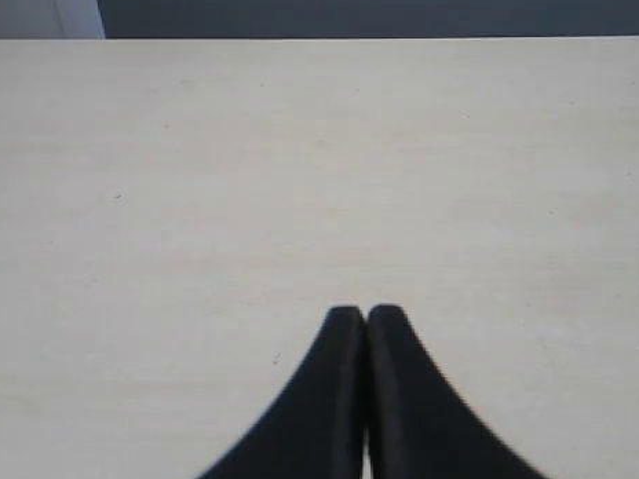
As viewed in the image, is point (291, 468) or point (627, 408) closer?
point (291, 468)

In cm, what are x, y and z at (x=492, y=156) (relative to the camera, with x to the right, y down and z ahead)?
(13.0, -6.3, 50.1)

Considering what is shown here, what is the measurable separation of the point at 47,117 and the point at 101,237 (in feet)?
0.573

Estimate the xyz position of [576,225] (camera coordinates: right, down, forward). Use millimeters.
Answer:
(168, -9, 436)

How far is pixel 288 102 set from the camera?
1.868 ft

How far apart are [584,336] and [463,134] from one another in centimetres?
21.3

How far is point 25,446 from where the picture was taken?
32.2 cm

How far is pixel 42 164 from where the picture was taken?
50.8 cm

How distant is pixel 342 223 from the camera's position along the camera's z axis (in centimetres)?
44.4

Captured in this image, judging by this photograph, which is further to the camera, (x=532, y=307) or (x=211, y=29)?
(x=211, y=29)

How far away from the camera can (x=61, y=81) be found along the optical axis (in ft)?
1.992

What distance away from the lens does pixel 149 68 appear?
624 millimetres

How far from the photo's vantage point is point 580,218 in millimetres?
441

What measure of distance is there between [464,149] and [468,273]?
13.9 cm

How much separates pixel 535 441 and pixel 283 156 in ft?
0.907

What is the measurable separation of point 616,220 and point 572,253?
50mm

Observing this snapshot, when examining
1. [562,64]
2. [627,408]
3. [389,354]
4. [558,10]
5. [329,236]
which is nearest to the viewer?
[389,354]

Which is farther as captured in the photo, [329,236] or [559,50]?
[559,50]

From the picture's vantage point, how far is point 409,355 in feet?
0.321

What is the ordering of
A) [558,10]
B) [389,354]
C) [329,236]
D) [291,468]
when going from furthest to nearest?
[558,10], [329,236], [389,354], [291,468]

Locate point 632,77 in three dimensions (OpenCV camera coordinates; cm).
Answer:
(28.2, -14.5, 59.0)

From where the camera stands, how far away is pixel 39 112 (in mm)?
567

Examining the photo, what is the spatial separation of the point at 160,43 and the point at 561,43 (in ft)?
1.300
